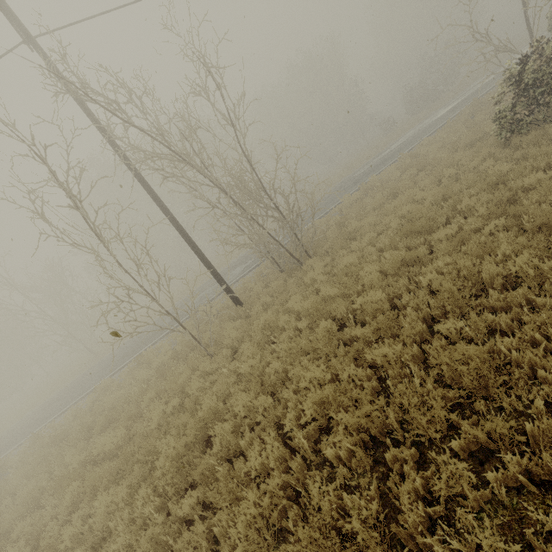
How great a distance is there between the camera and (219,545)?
413cm

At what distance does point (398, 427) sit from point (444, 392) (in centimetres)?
79

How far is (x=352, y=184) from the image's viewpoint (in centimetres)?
2038

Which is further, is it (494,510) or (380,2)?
(380,2)

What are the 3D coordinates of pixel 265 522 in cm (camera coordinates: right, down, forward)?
(-14, 326, 365)

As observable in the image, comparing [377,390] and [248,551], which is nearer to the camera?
[248,551]

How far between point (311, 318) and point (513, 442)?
191 inches

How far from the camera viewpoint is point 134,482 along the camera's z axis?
6.26m

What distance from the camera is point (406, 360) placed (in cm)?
466

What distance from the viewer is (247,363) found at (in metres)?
6.91

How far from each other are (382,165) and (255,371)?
18.4 m

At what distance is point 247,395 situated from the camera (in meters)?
5.91

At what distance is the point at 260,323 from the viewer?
28.5ft

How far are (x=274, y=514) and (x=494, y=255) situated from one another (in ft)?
18.9

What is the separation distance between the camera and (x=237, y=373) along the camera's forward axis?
773 centimetres

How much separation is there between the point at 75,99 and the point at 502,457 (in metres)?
13.0

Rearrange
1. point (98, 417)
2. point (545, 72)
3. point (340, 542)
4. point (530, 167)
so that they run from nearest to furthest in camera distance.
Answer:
point (340, 542)
point (530, 167)
point (545, 72)
point (98, 417)

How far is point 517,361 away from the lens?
3.60m

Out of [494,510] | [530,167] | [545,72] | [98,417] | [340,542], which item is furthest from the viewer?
[98,417]

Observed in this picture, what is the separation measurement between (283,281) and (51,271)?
2599 centimetres

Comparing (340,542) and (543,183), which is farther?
(543,183)

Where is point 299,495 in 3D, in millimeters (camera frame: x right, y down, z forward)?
(347, 3212, 4039)

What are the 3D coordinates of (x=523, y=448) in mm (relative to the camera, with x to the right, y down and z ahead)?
(2569, 1792, 2859)
